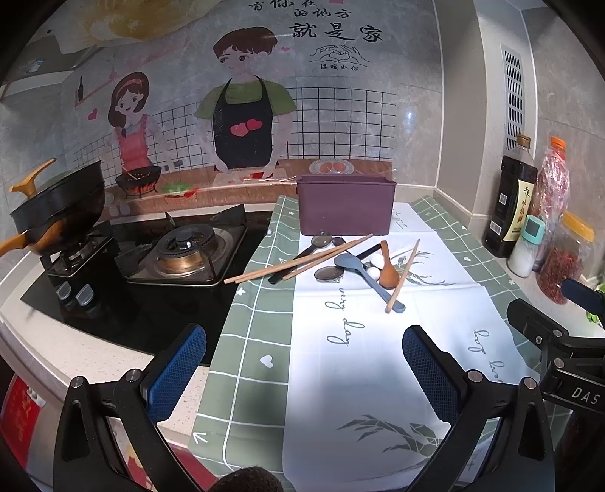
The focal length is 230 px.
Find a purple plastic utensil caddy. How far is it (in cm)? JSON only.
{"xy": [335, 204], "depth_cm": 41.8}
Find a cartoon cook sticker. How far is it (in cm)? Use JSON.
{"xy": [238, 111], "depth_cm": 50.2}
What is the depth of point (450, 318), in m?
0.255
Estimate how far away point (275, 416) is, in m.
0.170
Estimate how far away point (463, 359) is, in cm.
20.2
